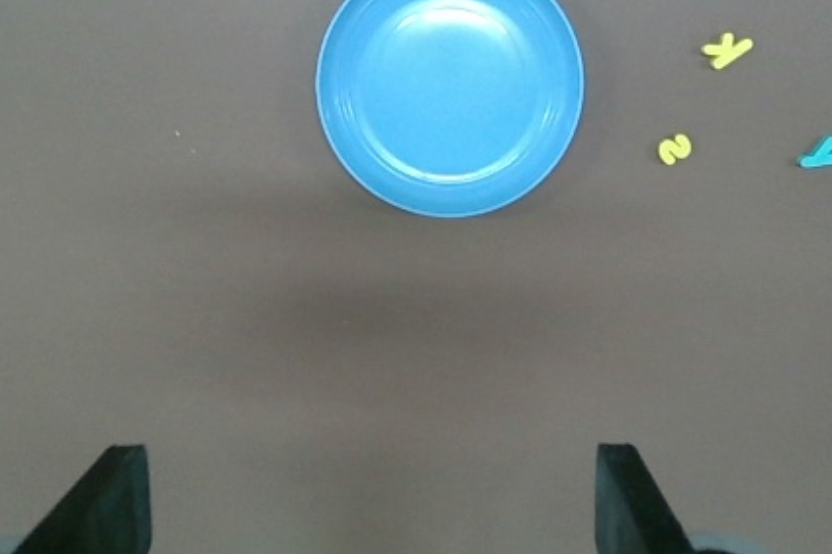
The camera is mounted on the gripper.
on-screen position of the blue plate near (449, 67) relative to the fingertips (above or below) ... above
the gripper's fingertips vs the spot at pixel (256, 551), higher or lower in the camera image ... higher
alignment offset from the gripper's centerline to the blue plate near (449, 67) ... right 2.9 cm and up 10.7 cm
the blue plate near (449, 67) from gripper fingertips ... 43.6 cm
